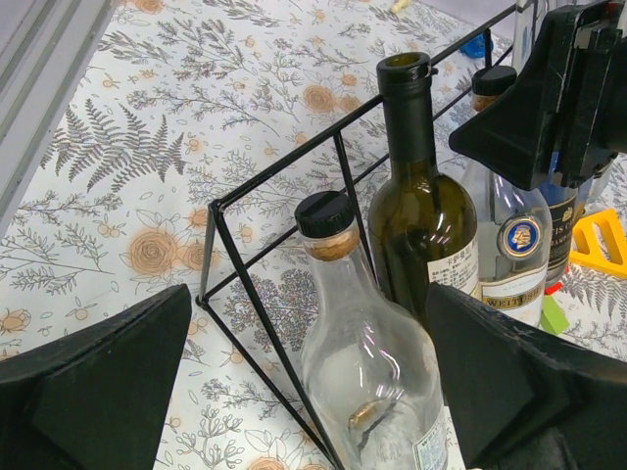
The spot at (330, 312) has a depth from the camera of 23.8 cm.
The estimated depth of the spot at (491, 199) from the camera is 32.6 cm.
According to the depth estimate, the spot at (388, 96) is 23.3 cm from the camera.
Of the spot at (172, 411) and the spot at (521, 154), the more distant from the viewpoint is the spot at (172, 411).
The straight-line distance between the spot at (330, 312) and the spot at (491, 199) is 17.1 cm.
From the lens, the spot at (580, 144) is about 22.7 cm away.
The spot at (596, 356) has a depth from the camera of 8.0 cm.
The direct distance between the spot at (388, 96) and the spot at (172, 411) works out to 29.2 cm.
